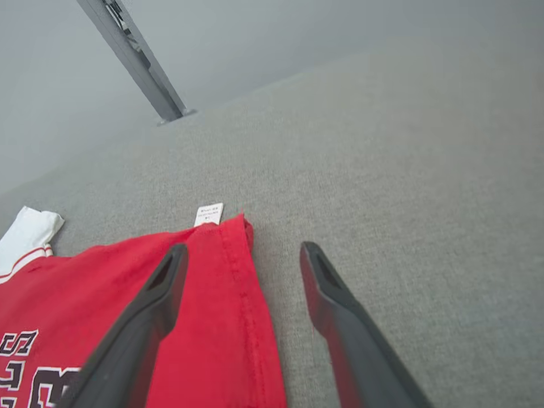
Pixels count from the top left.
[request] In this picture, how far from the camera is the small white label @ (x=209, y=214)? I need it in cm. Digits only.
[reply] 24.9
[request] What's the depth to point (x=264, y=14)? I need it in cm. Digits only.
[reply] 54.6
[request] Distance of point (x=437, y=48) from the lens? I need it in cm. Digits only.
[reply] 31.8
